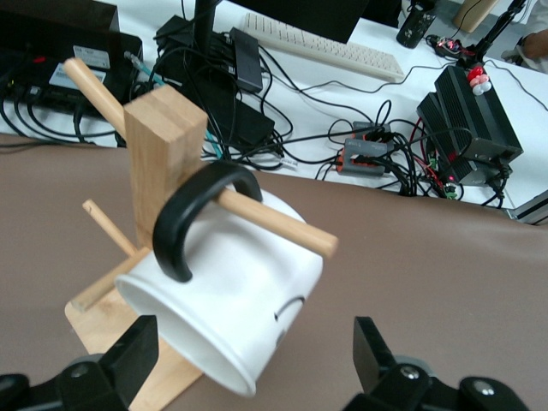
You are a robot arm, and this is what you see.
From the camera's point of view, which is nearer: the spot at (472,71) or the spot at (499,75)? Reply in plain English.
The nearer one is the spot at (472,71).
Quick one: depth of the spot at (383,100)? Answer in centimetres. Reply in plain English.
About 84.0cm.
Quick sanity check: the spot at (276,215) more than 34cm out from the camera?
Nope
Would you say the spot at (308,309) is behind the spot at (520,322), depth-wise, from the camera's view?
Nope
